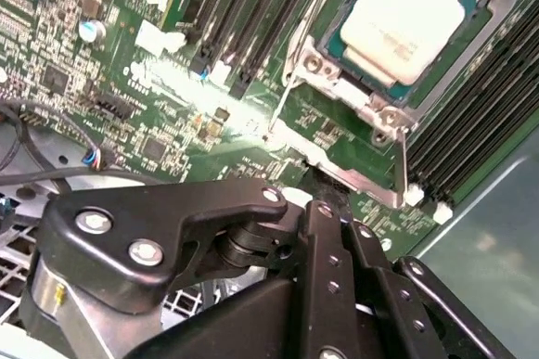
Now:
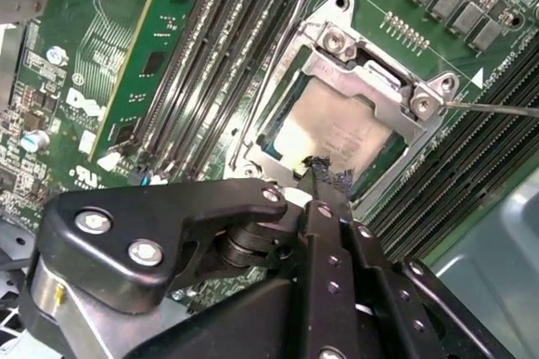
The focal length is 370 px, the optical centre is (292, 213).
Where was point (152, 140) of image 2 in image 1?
[214, 29]
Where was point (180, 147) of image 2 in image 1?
[242, 37]
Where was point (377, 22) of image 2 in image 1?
out of view
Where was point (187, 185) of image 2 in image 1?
on the gripper
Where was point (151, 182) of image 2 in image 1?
[215, 67]
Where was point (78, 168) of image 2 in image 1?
[133, 65]
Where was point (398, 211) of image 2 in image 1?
[461, 110]
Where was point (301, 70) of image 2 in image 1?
out of view
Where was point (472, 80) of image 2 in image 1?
out of view
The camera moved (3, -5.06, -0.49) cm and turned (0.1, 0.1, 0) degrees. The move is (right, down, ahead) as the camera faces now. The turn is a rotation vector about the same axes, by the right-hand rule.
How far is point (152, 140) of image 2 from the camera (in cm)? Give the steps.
Same point in image 1: (214, 29)
Lens distortion: small
Without the rotation = (214, 29) rotated by (-0.1, -0.1, 0) degrees = (213, 30)
Parallax in y = 30 - 140 = -110 px
Pixels from centre = 30 - 213 = -183 px
Depth = (focal length · move down - pixels from centre · move ahead) / parallax = (370 · (-5.06) - (-183) · (-0.49)) / (-110) = (-1872.2 - 89.67) / (-110) = -1961.87 / (-110) = 17.8 cm
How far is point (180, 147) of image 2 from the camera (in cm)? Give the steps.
Same point in image 1: (242, 37)
Lens distortion: small
Without the rotation = (242, 37) rotated by (-0.1, -0.1, 0) degrees = (241, 38)
Parallax in y = 38 - 147 = -109 px
Pixels from centre = 38 - 213 = -175 px
Depth = (focal length · move down - pixels from centre · move ahead) / parallax = (370 · (-5.06) - (-175) · (-0.49)) / (-109) = (-1872.2 - 85.75) / (-109) = -1957.95 / (-109) = 18.0 cm
